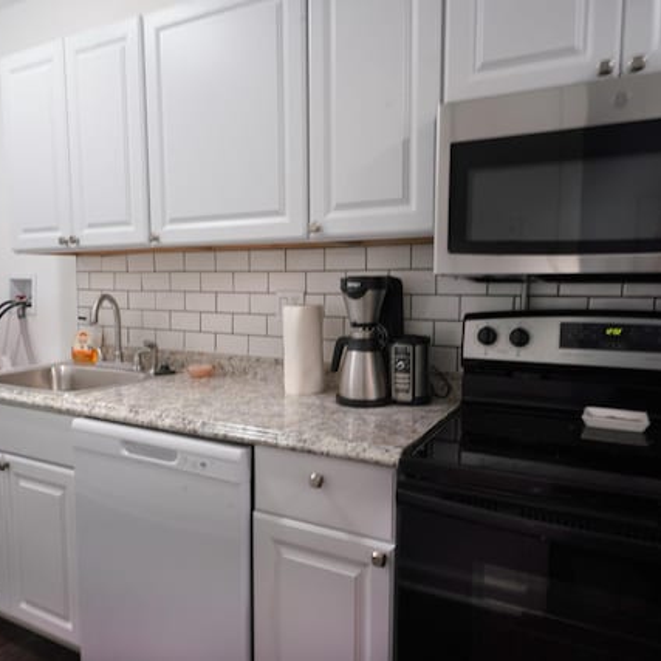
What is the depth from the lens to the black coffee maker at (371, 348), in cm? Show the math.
Edge pixels: (376, 275), (360, 406)
True span parallel to the image plane ~ 36.5 cm
Apparent span = sqrt((376 - 360)**2 + (406 - 275)**2) = 132 px
Focal length ~ 540 px
Depth = focal length * true span / apparent span = 540 * 36.5 / 132 = 149.3 cm
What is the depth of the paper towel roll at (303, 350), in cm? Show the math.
Edge pixels: (302, 303), (304, 396)
True span parallel to the image plane ~ 28.2 cm
Apparent span = sqrt((304 - 302)**2 + (396 - 303)**2) = 93 px
Depth = focal length * true span / apparent span = 540 * 28.2 / 93 = 163.7 cm
